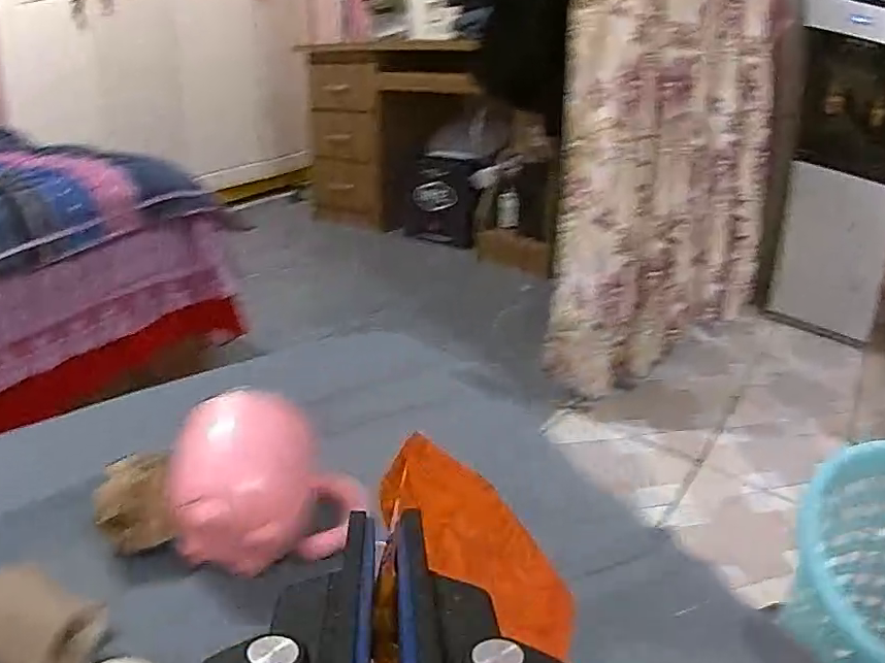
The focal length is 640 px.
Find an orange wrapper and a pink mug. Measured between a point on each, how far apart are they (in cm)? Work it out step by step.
Orange wrapper: at (477, 543), depth ≈ 13.1 cm
Pink mug: at (239, 483), depth ≈ 29.2 cm
Offset in the image plane ≈ 8.8 cm
Depth offset = 29.2 − 13.1 = 16.1 cm
Distance = √(offset in the image plane² + depth offset²) = √(8.8² + 16.1²) = 18.3 cm
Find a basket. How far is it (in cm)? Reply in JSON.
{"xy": [847, 543], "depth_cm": 38.7}
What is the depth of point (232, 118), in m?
2.711
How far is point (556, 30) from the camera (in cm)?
140.7
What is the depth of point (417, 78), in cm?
200.7
